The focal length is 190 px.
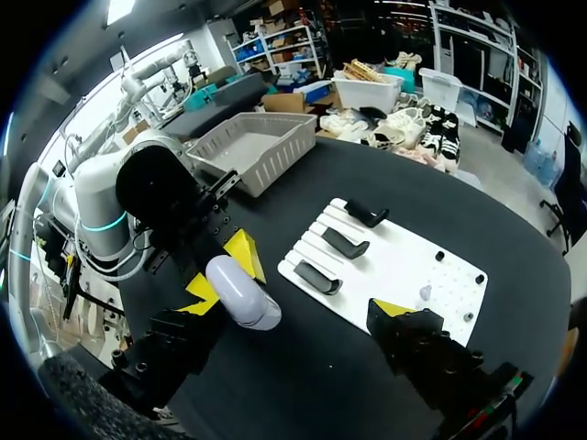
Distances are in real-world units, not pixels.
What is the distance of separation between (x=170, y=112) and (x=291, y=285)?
3.44 m

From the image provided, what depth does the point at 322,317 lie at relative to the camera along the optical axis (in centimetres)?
23.5

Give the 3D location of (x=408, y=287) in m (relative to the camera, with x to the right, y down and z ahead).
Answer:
(0.146, 0.076, 0.218)

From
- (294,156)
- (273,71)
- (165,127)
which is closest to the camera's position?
(294,156)

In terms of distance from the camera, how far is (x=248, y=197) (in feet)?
1.33

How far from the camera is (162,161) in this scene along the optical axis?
0.412 feet

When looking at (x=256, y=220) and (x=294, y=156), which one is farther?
(x=294, y=156)

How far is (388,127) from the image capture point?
669 mm

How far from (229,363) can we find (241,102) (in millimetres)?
1394

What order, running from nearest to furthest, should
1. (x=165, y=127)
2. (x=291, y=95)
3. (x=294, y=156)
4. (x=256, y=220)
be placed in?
(x=256, y=220), (x=294, y=156), (x=291, y=95), (x=165, y=127)

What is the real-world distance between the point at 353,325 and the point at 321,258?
0.351ft

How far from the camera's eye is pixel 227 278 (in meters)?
0.11

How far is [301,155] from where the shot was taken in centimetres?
43.8

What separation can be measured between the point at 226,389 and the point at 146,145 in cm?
31.6

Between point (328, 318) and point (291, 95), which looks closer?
point (328, 318)

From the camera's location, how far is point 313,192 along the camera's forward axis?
0.37 metres

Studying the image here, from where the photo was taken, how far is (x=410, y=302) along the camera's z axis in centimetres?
20.6

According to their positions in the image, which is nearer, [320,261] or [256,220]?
[320,261]

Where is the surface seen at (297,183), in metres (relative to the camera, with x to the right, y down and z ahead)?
(0.000, -0.096, 0.390)

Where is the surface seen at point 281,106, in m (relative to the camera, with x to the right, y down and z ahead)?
(-0.134, -1.009, 1.346)

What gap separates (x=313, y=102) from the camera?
174.5cm

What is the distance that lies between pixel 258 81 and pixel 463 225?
1445mm

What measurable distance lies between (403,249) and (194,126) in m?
1.29
